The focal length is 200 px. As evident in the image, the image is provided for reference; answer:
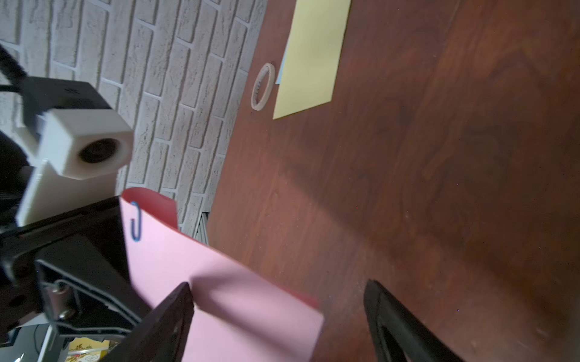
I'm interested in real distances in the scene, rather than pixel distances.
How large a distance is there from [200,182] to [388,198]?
0.636 metres

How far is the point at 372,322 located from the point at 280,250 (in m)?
0.177

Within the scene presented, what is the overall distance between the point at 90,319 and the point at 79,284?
0.125ft

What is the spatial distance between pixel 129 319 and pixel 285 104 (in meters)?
0.293

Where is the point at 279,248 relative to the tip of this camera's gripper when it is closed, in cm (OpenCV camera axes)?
(-0.1, 3.5, 16.8)

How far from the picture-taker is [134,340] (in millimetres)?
64

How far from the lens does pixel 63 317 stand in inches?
5.42

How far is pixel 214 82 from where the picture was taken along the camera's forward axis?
614mm

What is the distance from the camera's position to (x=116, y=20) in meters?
0.494

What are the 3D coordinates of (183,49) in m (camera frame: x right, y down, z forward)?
(-0.266, -0.332, 0.562)

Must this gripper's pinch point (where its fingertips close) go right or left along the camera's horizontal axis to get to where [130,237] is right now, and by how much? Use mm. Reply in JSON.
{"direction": "left", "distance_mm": 80}

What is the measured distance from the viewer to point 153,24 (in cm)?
52.4

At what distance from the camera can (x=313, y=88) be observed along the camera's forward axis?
10.42 inches

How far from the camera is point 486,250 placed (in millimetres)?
102

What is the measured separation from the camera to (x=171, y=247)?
94 millimetres

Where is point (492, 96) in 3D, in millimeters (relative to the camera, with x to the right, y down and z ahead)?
(117, -42, 111)

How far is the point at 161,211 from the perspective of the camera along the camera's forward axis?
3.92 inches

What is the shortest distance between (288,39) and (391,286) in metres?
0.375

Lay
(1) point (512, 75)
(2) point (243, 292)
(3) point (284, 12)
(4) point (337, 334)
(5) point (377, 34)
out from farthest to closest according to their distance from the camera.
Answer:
(3) point (284, 12) > (5) point (377, 34) > (4) point (337, 334) > (1) point (512, 75) > (2) point (243, 292)

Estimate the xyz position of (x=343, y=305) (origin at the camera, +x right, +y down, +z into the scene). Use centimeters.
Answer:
(5.2, 9.8, 16.7)

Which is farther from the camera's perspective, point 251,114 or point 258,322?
point 251,114

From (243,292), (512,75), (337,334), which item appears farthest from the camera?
(337,334)

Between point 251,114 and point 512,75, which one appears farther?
point 251,114

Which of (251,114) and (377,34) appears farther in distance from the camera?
(251,114)

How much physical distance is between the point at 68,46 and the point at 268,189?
1.922ft

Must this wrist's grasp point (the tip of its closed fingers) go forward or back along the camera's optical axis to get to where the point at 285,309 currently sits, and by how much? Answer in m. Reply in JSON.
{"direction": "back", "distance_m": 0.021}

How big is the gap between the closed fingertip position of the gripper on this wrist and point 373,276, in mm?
89
